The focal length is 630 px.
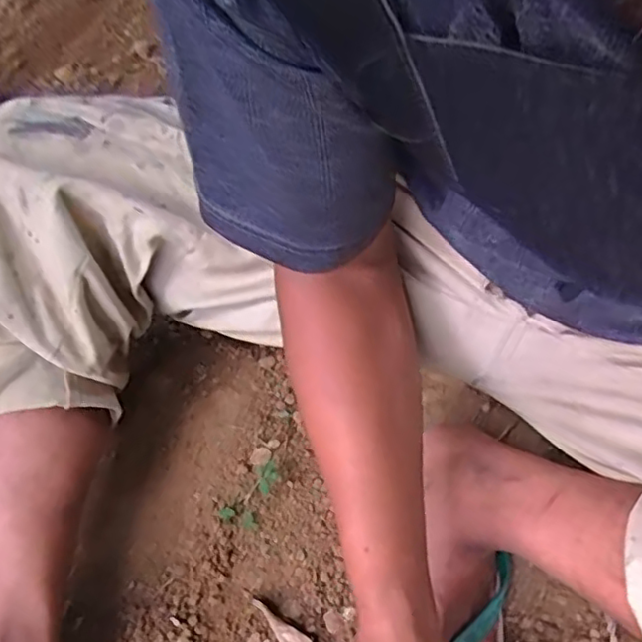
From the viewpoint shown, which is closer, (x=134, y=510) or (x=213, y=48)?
(x=213, y=48)

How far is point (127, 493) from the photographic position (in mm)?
569

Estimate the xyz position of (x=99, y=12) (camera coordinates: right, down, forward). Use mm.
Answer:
(-281, -368, 900)

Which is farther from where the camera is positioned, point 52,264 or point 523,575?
point 523,575

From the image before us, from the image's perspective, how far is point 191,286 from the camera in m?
0.514

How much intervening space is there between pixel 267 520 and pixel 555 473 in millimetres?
247

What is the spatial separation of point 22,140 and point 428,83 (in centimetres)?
36.0

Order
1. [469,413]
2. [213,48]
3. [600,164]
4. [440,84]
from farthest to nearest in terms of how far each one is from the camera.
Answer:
[469,413], [213,48], [440,84], [600,164]

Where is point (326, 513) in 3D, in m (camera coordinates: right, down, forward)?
(0.005, 0.176, 0.548)

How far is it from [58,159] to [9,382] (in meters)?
0.164

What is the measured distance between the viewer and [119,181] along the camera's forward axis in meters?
0.496

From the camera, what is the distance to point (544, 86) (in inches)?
7.95

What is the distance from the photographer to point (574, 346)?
0.412 metres

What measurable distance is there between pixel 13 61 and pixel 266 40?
0.717 metres

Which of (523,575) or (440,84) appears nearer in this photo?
(440,84)

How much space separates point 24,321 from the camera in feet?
1.503

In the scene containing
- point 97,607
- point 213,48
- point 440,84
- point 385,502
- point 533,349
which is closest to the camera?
point 440,84

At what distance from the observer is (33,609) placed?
437 mm

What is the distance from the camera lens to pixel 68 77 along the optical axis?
833 millimetres

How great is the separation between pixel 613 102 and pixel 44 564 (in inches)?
18.19

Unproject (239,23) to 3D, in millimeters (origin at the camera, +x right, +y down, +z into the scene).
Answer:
(-30, -99, 253)

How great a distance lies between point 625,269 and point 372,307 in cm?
21.5

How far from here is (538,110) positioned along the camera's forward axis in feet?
0.677
